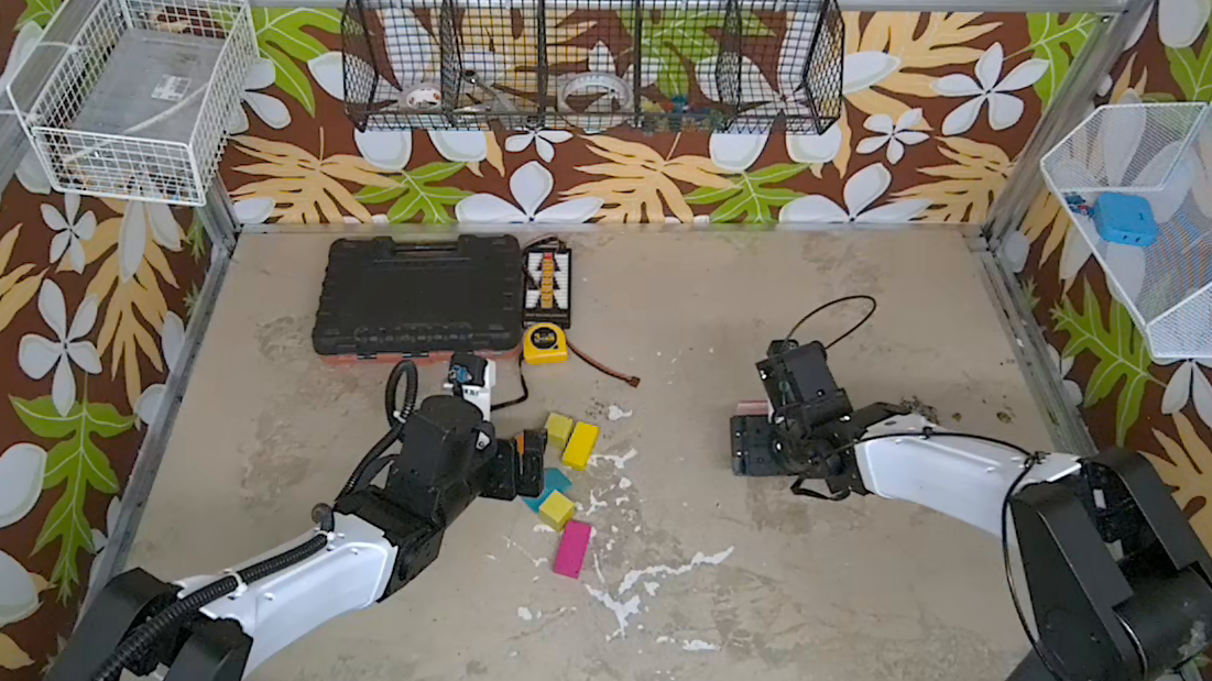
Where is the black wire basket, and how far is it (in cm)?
(487, 41), 100.7 cm
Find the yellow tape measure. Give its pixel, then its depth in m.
(544, 342), 1.068 m
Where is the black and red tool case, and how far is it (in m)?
(382, 298), 1.097 m
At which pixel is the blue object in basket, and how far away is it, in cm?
(1122, 219), 87.5 cm
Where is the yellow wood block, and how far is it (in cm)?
(577, 456), 97.6 cm
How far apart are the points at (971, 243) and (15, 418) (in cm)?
125.9
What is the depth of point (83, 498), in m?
0.909
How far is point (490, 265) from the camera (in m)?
1.138
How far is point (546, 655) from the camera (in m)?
0.846
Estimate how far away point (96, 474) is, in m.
0.934
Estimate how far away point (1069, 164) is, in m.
1.107
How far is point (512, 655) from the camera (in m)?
0.845
